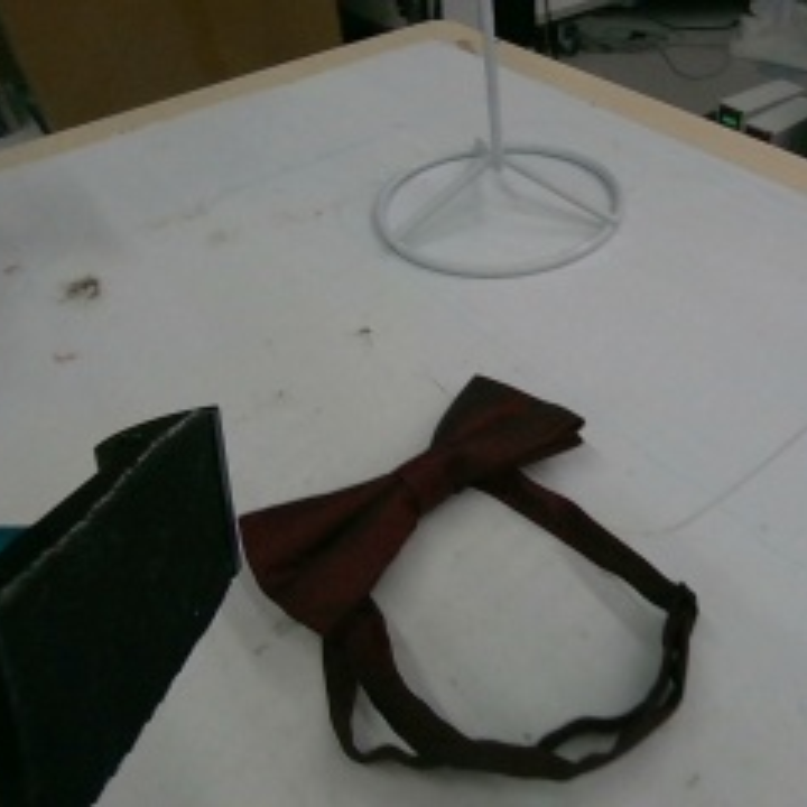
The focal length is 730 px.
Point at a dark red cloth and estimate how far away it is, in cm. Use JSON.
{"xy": [324, 543], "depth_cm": 23.1}
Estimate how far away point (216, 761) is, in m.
0.20
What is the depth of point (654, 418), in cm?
28.5
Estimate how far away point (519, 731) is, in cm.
20.2
